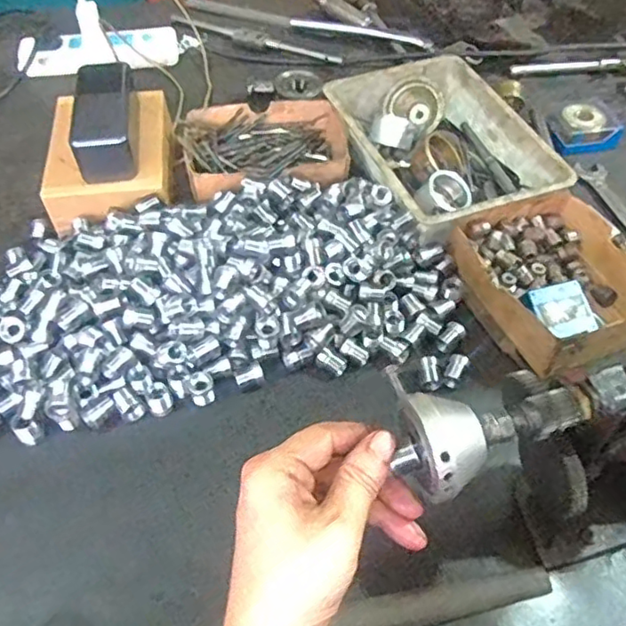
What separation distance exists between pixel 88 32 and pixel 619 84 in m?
0.711

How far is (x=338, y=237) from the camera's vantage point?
1.834 feet

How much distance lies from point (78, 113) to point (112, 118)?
3.2cm

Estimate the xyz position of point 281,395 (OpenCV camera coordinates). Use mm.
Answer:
(-27, 70, 515)

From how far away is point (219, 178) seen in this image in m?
0.624

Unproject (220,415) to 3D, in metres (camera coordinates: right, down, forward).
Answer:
(-0.077, 0.085, 0.505)

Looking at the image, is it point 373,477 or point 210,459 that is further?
point 210,459

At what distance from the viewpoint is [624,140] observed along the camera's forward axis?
73.8 cm

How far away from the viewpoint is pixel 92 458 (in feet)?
1.560

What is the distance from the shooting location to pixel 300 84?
770 mm

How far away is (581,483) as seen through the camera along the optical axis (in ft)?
1.114

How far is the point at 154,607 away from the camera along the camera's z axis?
40.9 centimetres

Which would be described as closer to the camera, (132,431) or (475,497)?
(475,497)

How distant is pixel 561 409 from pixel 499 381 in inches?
8.28

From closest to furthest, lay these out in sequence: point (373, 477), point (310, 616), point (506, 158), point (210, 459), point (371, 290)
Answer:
point (310, 616), point (373, 477), point (210, 459), point (371, 290), point (506, 158)

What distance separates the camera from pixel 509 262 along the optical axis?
57.7 cm

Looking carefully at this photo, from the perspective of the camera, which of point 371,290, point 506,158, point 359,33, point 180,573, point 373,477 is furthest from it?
point 359,33

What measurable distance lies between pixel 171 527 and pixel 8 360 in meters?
0.191

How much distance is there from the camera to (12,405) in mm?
487

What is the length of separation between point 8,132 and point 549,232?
633 millimetres

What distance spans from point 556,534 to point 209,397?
284 millimetres

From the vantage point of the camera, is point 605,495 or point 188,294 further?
point 188,294

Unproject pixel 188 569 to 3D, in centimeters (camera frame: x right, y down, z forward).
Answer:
(-8.9, 18.3, 43.3)
